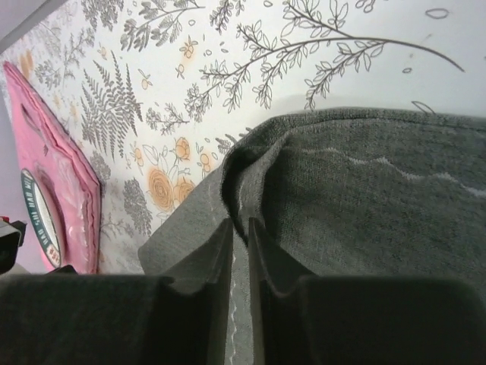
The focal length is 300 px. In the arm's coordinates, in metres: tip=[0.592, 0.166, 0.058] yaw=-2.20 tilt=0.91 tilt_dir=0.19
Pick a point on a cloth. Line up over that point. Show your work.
Cloth: pixel (365, 192)
Where the gripper would land: (269, 211)
Gap right in the image ≈ 0.048 m
Gap up in the image ≈ 0.021 m
Image right, in the arm's axes = (cos(yaw), sin(yaw)) = (cos(-2.20), sin(-2.20)) = (-0.589, -0.808)
Image up, in the arm's axes = (-sin(yaw), cos(yaw)) = (0.808, -0.589)
Move = gap right × image right + gap up × image up = 0.048 × (-0.589, -0.808) + 0.021 × (0.808, -0.589) = (-0.011, -0.051) m
New position = tip + move = (0.592, 0.166) + (-0.011, -0.051) = (0.581, 0.115) m
Length of the move = √((-0.011)² + (-0.051)²) = 0.052 m
Lined up before the move (within 0.02 m)? 0.052 ≥ 0.02, so no
